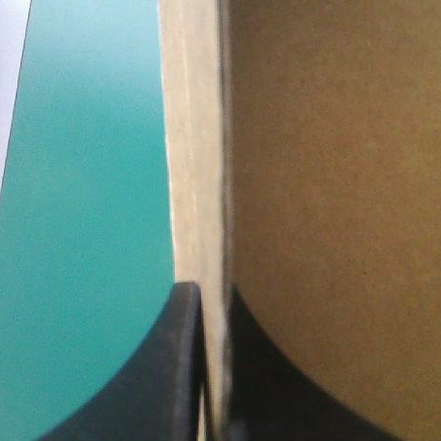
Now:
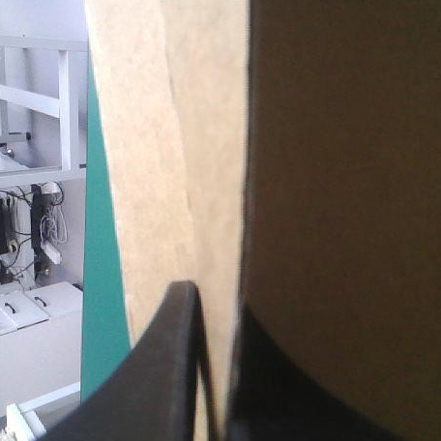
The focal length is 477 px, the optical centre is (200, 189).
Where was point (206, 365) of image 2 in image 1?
on the gripper
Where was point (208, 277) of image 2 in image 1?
moved
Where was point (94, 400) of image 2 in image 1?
on the gripper
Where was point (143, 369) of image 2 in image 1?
on the gripper
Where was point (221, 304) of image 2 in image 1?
moved
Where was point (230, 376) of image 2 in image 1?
on the gripper
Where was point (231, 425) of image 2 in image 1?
on the gripper
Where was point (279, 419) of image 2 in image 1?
on the gripper
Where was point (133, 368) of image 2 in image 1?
on the gripper
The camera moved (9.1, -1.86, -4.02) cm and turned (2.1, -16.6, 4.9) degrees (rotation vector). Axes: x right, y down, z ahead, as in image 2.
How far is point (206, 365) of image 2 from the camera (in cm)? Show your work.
Match in image 1: it moves with the camera, so can't triangulate
Depth: about 9.7 cm
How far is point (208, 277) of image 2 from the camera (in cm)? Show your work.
Match in image 1: it moved, so can't triangulate
Depth: about 10.2 cm
